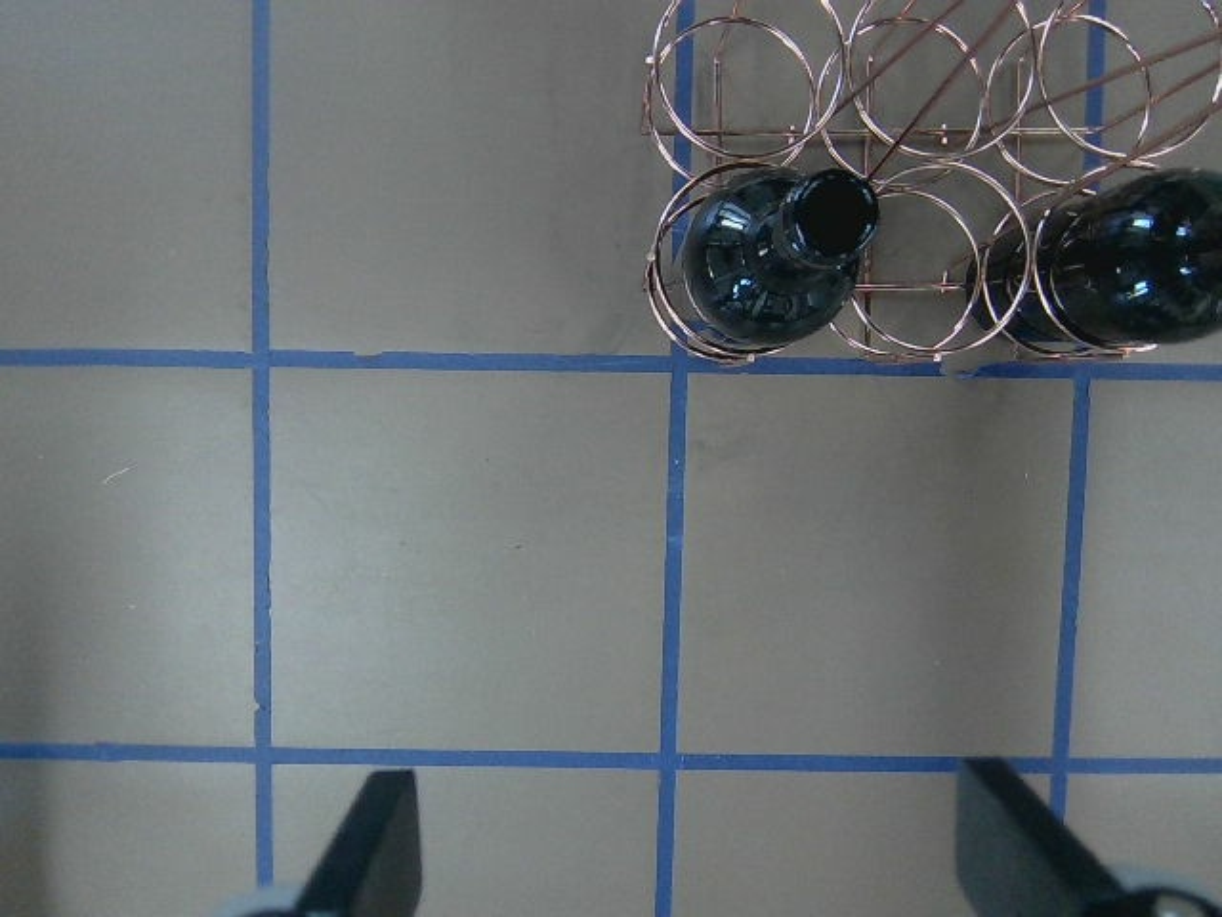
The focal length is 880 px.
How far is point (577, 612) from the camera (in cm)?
52.9
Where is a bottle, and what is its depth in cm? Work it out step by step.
Pixel: (774, 287)
Edges: (776, 345), (782, 169)
Size in pixels = √((782 − 776)² + (345 − 169)²) = 176 px
True size ≈ 6.9 cm
Depth = focal length × true size / size in pixels = 880 × 6.9 / 176 = 34.5 cm
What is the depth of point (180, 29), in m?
0.502
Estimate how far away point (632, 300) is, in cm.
51.5
